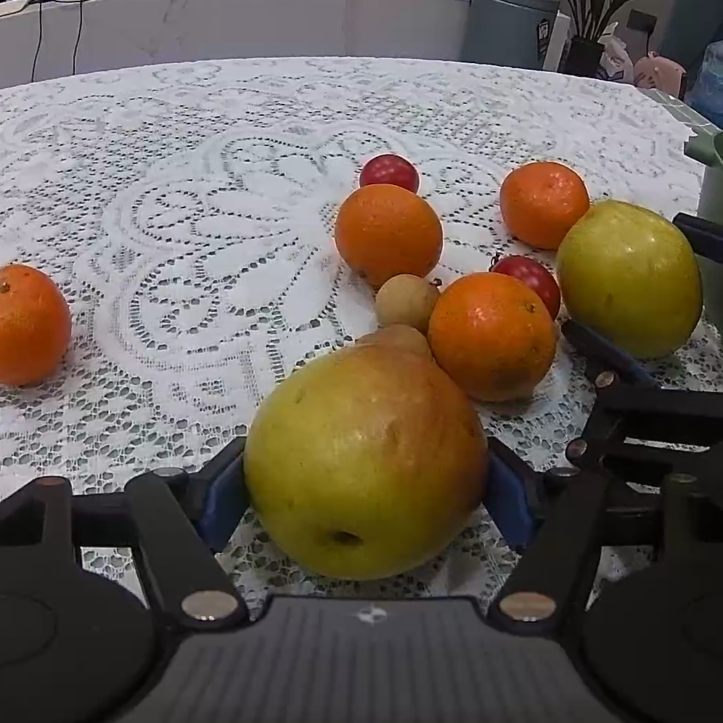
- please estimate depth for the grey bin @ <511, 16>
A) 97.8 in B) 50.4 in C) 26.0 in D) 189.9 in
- B
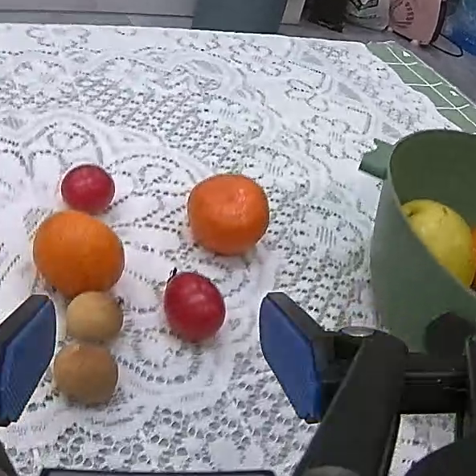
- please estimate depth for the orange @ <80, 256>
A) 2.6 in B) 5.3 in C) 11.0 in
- C
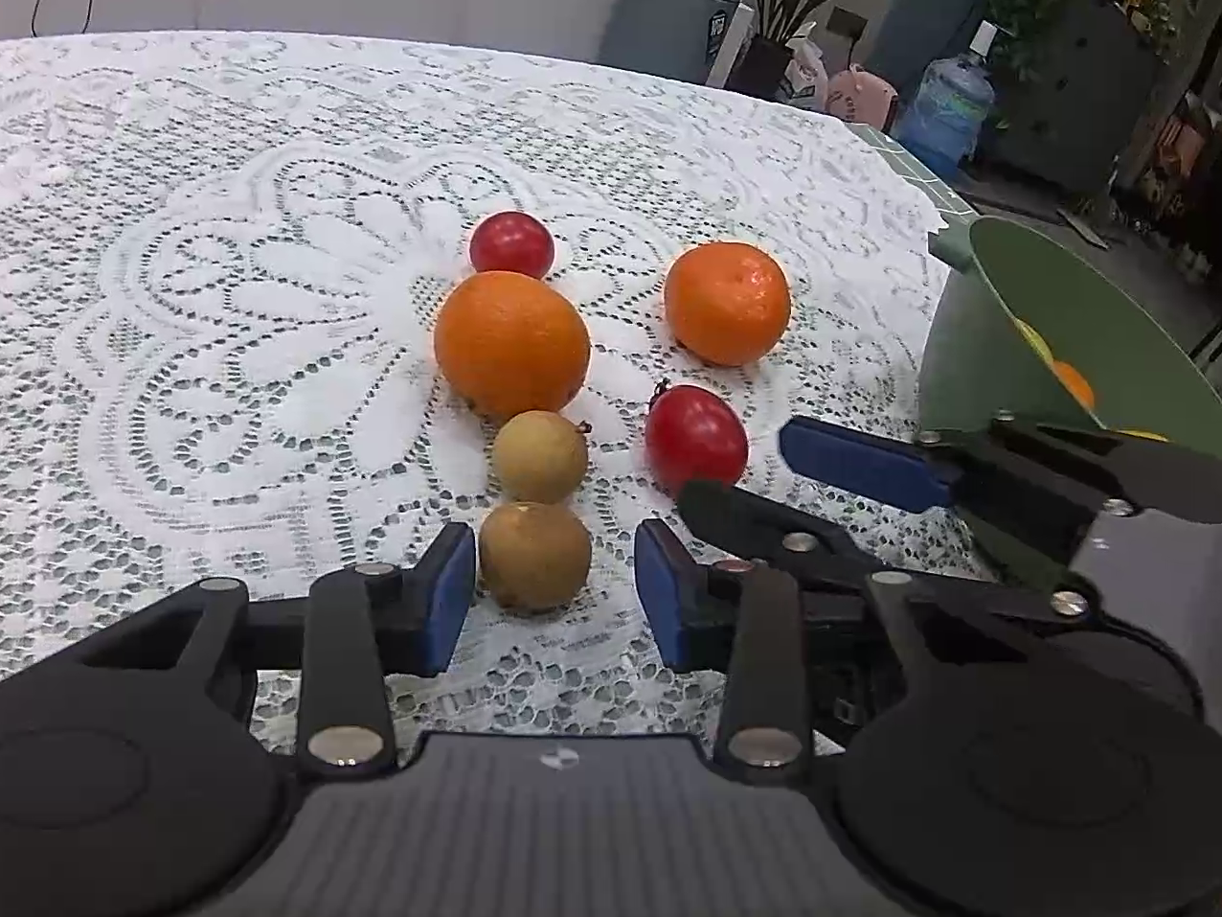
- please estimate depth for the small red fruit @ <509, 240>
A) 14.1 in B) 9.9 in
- B
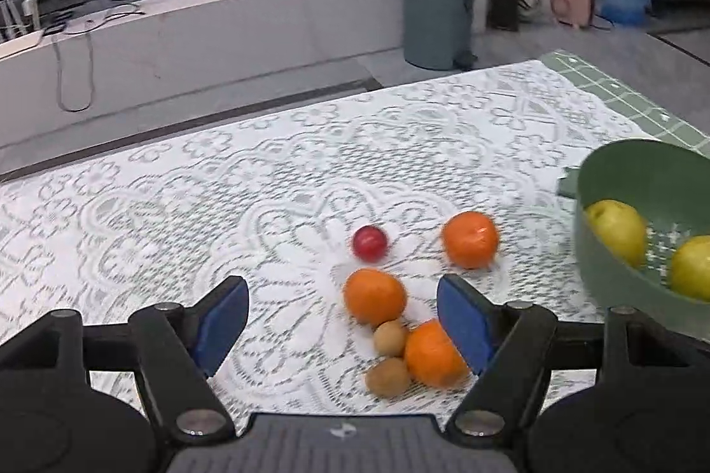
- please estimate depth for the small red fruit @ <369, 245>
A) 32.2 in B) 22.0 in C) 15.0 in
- C
